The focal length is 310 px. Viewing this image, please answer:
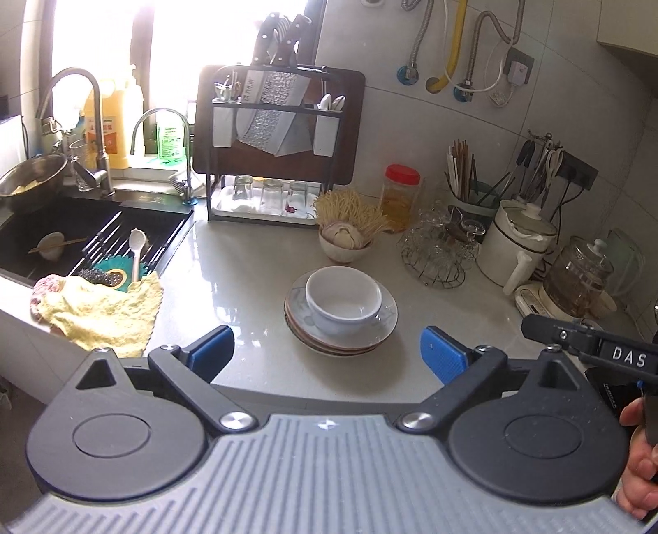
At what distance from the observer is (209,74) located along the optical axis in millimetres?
554

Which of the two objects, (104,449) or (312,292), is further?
(312,292)

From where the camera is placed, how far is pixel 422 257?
2.180ft

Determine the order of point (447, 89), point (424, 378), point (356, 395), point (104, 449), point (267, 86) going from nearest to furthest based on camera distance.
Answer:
point (104, 449) → point (356, 395) → point (424, 378) → point (267, 86) → point (447, 89)

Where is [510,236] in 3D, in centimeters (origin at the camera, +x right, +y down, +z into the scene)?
(43.7, -5.1, 64.6)

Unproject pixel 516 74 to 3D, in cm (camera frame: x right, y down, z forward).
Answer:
(50.3, -48.9, 59.6)

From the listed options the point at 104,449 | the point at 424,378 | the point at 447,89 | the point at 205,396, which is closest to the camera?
the point at 104,449

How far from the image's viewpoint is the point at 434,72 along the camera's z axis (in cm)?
64.4

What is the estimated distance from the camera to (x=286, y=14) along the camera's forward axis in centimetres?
45.5

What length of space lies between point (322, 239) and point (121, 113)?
712 millimetres

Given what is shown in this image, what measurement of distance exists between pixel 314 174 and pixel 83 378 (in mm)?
687

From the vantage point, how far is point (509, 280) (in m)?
0.642

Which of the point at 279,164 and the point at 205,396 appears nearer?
the point at 205,396

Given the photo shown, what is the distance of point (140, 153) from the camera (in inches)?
33.36

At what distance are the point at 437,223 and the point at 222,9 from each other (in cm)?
82.4

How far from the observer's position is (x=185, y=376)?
0.076 metres

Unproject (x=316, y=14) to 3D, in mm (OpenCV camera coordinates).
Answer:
(-27, -591, 575)

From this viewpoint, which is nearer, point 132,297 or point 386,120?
point 132,297

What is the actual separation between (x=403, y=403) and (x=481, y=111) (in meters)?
0.750

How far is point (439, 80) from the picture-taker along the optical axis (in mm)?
644

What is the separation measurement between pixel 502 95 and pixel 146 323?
98.4 cm

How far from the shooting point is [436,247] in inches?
24.67

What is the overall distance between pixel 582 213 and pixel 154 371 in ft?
4.273
